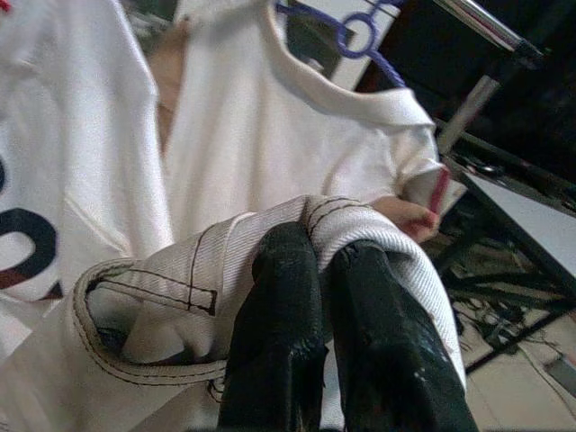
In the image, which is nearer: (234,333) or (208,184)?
(234,333)

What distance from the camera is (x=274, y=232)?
0.296 ft

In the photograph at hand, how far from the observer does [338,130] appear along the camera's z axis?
0.377m

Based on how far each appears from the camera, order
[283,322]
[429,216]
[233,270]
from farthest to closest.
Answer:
[429,216], [233,270], [283,322]

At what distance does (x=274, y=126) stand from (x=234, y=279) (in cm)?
31.9

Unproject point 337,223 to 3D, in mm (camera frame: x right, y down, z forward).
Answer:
(10, 2, 83)

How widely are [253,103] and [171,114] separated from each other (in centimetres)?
10.6

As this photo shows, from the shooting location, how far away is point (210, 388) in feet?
0.348

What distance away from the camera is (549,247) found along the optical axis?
559 mm

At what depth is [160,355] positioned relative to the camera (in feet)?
0.344

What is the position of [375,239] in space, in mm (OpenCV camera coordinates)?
(19, 5, 80)

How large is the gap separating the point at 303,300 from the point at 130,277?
0.213ft

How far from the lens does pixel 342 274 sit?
73 millimetres

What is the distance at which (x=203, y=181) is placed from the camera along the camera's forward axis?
0.436 metres

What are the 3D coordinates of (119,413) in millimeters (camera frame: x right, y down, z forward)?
(-52, 60, 112)

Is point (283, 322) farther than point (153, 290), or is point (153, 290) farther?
point (153, 290)

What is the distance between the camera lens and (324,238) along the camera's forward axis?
8.3 centimetres

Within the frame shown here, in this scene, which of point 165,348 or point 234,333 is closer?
point 234,333

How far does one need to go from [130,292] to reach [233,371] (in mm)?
57

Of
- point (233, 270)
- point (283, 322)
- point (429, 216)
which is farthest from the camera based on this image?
point (429, 216)

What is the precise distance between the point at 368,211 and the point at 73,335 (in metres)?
0.096

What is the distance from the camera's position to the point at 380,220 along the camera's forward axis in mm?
84
